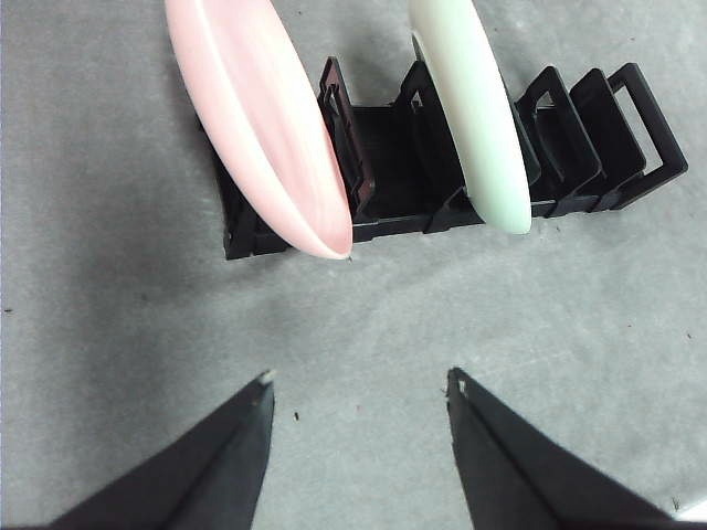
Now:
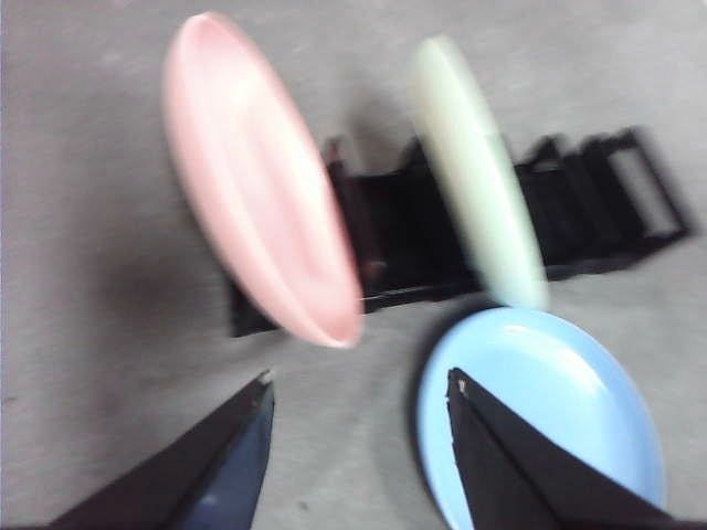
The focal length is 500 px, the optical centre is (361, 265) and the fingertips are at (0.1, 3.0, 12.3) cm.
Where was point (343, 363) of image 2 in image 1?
[335, 287]
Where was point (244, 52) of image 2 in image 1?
out of view
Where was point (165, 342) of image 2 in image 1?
[160, 262]
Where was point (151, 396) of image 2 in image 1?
[147, 312]
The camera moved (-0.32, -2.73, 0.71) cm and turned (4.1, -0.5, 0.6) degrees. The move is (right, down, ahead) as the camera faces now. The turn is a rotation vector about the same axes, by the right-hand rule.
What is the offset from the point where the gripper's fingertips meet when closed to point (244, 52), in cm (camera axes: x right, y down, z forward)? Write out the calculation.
Same point in image 1: out of view, so can't triangulate
Depth by eye ≈ 29.9 cm
Right of the camera = (x − centre x) × depth ÷ focal length = (244 − 361) × 29.9 ÷ 500 = -7.0 cm
Down from the camera = (y − centre y) × depth ÷ focal length = (52 − 265) × 29.9 ÷ 500 = -12.7 cm
Offset = (right, down, depth) − fingertips = (-7.0, -12.7, 29.9) − (0.1, 3.0, 12.3) = (-7.1, -15.7, 17.6) cm
Between the fingers? no
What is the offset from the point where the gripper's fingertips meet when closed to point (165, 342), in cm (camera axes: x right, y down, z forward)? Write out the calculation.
Same point in image 1: (160, 262)
Lens distortion: small
With the camera's turn undone = (160, 262) rotated by (-4.1, 0.5, -0.6) degrees = (165, 300)
Shift in y = 300 − 342 = -42 px
Pixels from centre = 300 − 265 = 35 px
Depth = (focal length × move down − pixels from centre × move ahead) ÷ shift = (500 × (-2.73) − 35 × 0.71) ÷ (-42) = (-1365 − 24.85) ÷ (-42) = -1389.85 ÷ (-42) = 33.1 cm
Right of the camera = (x − centre x) × depth ÷ focal length = (165 − 361) × 33.1 ÷ 500 = -13.0 cm
Down from the camera = (y − centre y) × depth ÷ focal length = (342 − 265) × 33.1 ÷ 500 = 5.1 cm
Offset = (right, down, depth) − fingertips = (-13.0, 5.1, 33.1) − (0.1, 3.0, 12.3) = (-13.1, 2.1, 20.8) cm
Between the fingers? no
